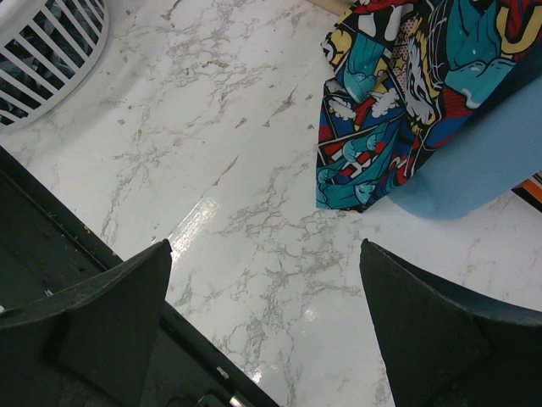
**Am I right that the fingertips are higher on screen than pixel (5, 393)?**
yes

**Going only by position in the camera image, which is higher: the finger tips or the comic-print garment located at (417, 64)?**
the comic-print garment located at (417, 64)

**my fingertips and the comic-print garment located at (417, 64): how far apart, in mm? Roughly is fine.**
around 246 mm

